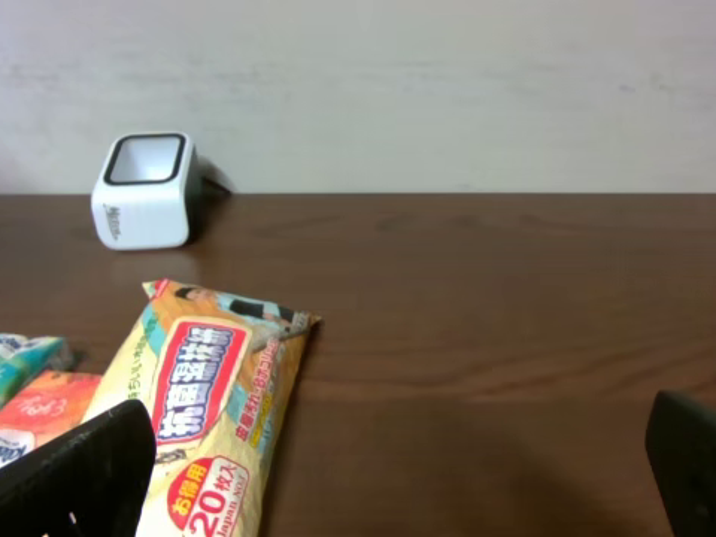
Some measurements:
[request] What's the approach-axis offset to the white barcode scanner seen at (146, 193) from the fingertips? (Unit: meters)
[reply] I'd say 0.374 m.
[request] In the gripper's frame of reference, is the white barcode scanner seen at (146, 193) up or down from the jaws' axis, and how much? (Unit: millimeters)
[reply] Shift 56 mm down.
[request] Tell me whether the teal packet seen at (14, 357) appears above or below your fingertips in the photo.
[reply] The teal packet seen at (14, 357) appears above the fingertips in the photo.
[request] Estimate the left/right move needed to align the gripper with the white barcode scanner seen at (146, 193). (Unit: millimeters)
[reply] Roughly 237 mm left.
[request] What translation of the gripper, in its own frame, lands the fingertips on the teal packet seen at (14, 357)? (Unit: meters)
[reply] Move the gripper 0.239 m left, 0.106 m down and 0.177 m forward.
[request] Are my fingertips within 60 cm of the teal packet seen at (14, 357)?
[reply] yep
